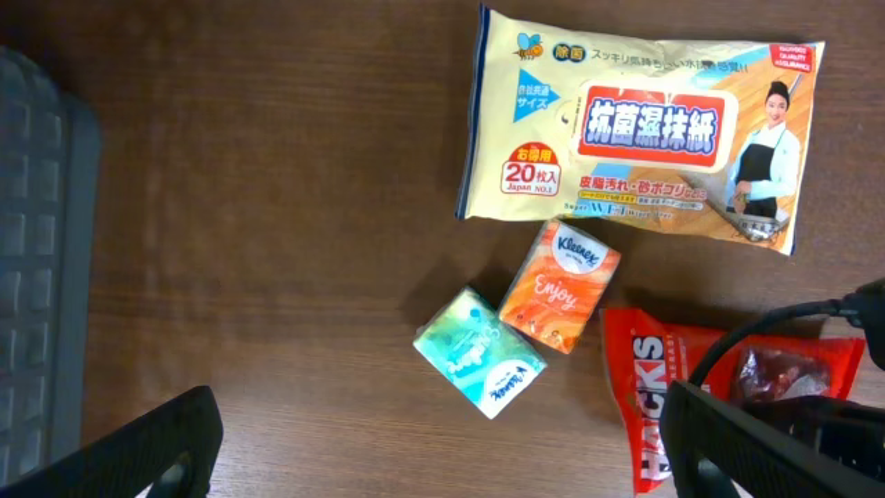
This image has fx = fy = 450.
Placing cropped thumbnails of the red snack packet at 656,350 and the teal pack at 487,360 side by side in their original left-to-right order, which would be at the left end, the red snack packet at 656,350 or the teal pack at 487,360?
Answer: the teal pack
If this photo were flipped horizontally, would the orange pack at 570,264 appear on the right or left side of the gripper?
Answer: left
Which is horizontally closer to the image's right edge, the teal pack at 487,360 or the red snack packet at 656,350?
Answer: the red snack packet
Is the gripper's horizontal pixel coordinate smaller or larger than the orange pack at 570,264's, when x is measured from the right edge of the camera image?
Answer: larger
